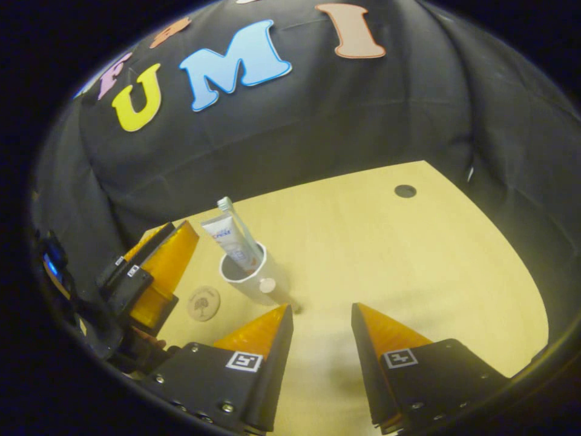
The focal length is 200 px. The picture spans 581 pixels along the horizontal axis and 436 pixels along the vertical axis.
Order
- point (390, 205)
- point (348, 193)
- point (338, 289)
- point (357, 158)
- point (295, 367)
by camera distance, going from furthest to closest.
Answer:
point (357, 158)
point (348, 193)
point (390, 205)
point (338, 289)
point (295, 367)

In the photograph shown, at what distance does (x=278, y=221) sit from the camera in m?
0.47

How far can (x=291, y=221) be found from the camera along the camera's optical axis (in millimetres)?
450

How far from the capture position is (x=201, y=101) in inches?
18.05

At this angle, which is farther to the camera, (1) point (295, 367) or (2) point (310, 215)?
(2) point (310, 215)

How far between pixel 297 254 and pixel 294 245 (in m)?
0.03

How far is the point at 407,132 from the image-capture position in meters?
0.49

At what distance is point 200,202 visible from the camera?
702mm

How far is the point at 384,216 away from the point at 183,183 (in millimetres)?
686

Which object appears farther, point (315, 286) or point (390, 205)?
point (390, 205)

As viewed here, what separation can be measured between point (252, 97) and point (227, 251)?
48.8cm

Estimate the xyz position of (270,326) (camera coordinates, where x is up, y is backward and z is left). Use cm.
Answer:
(-8.1, -11.2, 1.7)

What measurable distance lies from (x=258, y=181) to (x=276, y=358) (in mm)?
612

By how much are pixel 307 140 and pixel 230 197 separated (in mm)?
350

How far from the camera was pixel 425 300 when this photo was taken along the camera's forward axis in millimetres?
210

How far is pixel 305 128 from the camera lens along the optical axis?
514mm

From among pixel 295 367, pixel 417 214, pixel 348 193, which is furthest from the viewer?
pixel 348 193

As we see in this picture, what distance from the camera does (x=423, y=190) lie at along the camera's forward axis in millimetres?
392

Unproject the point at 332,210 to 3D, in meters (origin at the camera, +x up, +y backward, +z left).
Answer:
(0.020, -0.438, -0.096)

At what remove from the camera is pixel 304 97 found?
17.73 inches

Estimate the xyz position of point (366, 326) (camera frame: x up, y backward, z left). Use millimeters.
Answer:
(-79, -99, -46)

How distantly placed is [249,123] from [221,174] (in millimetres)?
217

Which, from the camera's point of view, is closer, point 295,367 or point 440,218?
point 295,367
